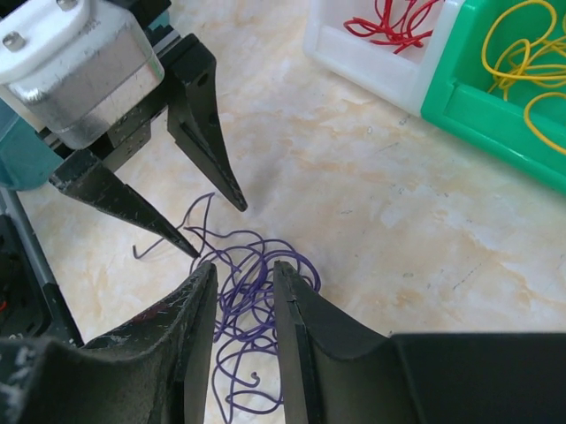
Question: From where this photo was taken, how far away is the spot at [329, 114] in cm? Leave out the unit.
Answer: 31.9

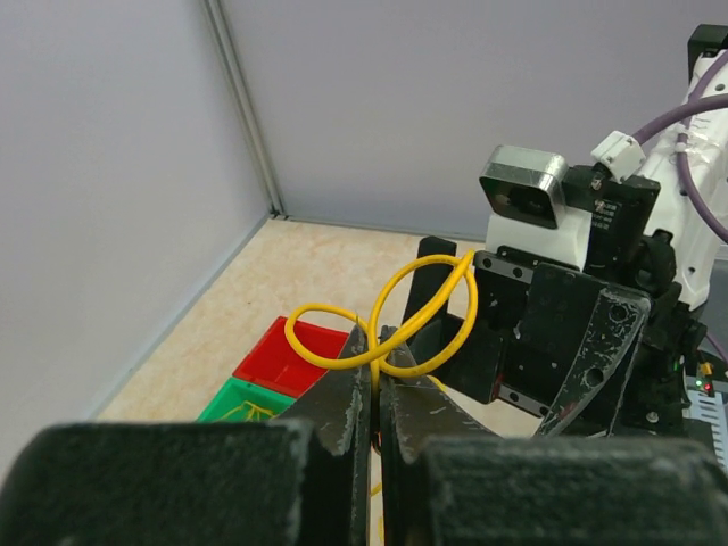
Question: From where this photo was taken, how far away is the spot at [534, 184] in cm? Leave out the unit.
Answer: 24.4

